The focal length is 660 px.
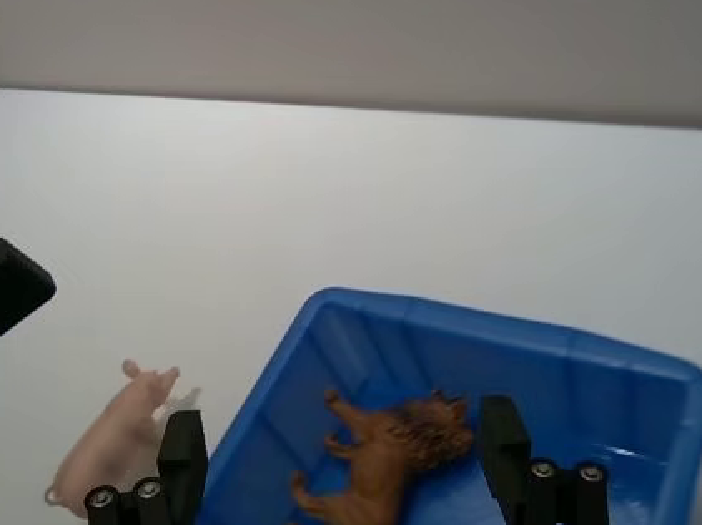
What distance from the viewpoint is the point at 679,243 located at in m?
0.366

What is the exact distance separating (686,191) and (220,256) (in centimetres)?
30.9

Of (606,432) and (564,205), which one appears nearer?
(606,432)

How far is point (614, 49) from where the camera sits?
41.8 centimetres

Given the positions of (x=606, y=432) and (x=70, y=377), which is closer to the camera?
(x=606, y=432)

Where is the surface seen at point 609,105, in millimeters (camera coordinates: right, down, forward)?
(175, -107, 451)

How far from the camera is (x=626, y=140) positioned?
428 mm

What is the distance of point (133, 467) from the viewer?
0.353m

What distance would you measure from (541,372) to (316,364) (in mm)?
107

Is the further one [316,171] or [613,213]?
[316,171]

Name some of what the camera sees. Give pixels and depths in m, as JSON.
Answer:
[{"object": "brown doll", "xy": [376, 474], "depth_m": 0.298}]

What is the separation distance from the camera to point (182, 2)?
0.580 metres

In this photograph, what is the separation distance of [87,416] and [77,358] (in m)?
0.057

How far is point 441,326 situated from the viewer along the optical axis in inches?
11.43

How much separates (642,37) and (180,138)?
39.2cm

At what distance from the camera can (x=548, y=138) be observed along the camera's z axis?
453 millimetres

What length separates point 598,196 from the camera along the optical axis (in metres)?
0.407

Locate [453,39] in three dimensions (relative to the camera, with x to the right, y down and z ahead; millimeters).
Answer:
(73, -161, 473)
